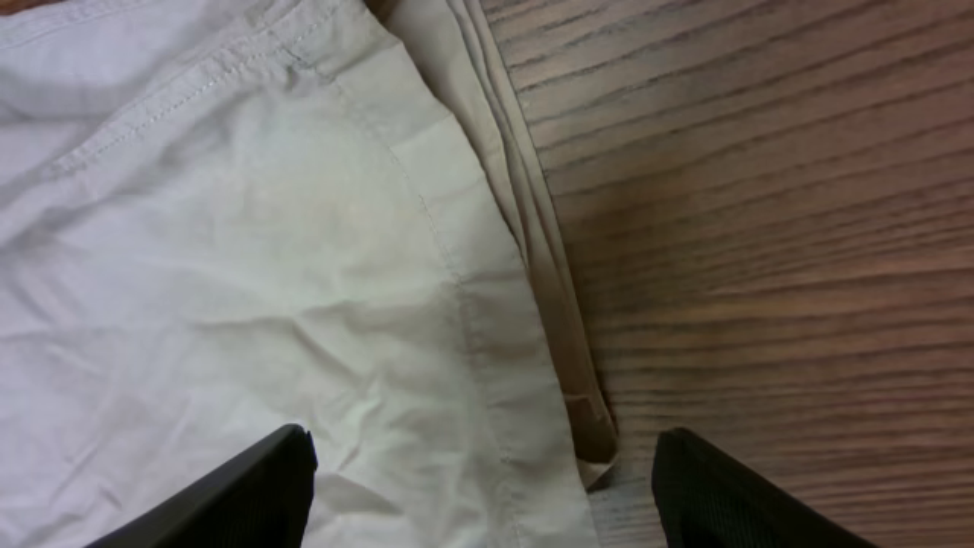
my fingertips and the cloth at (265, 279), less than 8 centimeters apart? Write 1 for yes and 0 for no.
0
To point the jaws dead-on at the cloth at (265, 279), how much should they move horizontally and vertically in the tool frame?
9.4 centimeters left / 2.0 centimeters down
